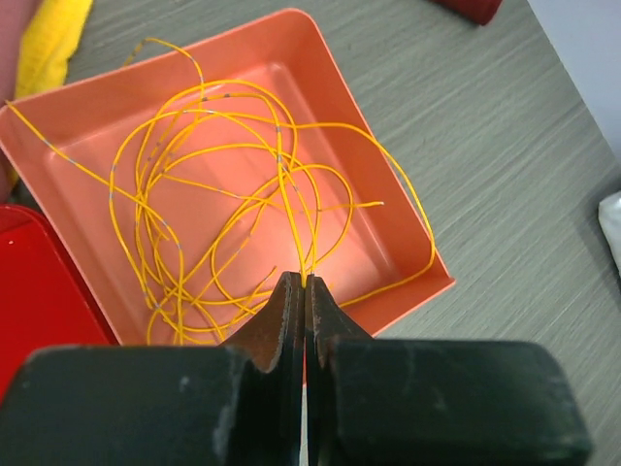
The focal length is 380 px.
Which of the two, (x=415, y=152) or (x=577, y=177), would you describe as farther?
(x=577, y=177)

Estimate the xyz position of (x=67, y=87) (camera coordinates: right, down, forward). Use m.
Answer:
(-0.120, -0.072, 0.185)

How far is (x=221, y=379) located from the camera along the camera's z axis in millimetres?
32

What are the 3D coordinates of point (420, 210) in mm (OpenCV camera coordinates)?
(88, -20, 308)

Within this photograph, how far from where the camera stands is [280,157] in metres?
0.271

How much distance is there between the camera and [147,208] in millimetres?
239

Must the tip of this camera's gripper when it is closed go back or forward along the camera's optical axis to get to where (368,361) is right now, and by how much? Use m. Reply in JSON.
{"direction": "back", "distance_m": 0.116}

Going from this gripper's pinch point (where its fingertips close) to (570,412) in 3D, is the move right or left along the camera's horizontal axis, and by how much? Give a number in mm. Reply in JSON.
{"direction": "right", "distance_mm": 25}

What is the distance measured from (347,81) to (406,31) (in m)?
0.077

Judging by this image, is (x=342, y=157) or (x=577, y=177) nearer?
(x=342, y=157)

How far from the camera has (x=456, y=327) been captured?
0.313 metres

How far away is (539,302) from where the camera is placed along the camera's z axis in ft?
1.123

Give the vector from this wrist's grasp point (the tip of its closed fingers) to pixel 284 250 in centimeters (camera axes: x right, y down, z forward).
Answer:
(-1.6, -0.7, 12.4)

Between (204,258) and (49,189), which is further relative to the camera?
(204,258)

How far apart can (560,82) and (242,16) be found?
0.317 meters

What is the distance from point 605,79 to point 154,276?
48.1 cm

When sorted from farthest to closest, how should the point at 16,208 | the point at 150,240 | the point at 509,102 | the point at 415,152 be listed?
1. the point at 509,102
2. the point at 415,152
3. the point at 150,240
4. the point at 16,208

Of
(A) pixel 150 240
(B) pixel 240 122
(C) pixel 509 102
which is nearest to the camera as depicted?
(A) pixel 150 240

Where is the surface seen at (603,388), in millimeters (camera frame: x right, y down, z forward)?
(275, 145, 356)

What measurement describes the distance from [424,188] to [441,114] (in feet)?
0.230

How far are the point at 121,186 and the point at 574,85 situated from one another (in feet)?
1.425

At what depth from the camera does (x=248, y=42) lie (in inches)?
9.33

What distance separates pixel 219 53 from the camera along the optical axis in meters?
0.231

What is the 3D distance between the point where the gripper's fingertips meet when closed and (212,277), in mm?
123

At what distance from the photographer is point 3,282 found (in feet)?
0.717

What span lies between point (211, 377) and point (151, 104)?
9.97 inches

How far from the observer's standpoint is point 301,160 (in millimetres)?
284
